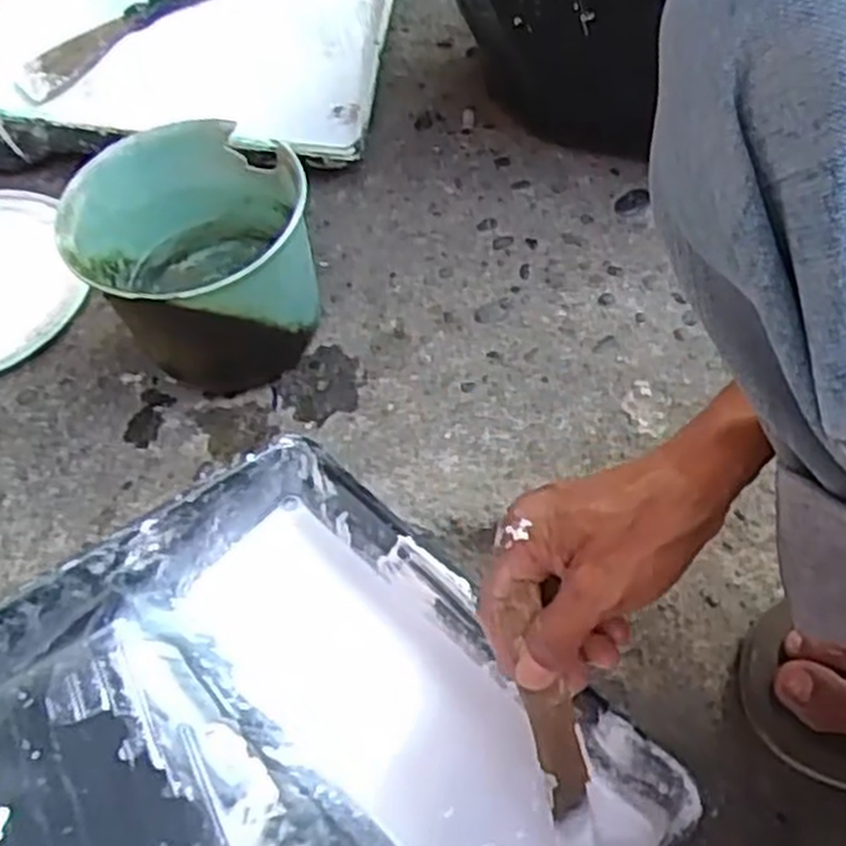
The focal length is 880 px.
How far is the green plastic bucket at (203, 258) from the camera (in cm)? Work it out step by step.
Edges: (205, 119), (205, 393)
Actual span ≈ 17.4 cm
Apparent span = 393 − 119 = 274 px
Depth = focal length × actual span ÷ apparent span = 880 × 17.4 ÷ 274 = 55.9 cm
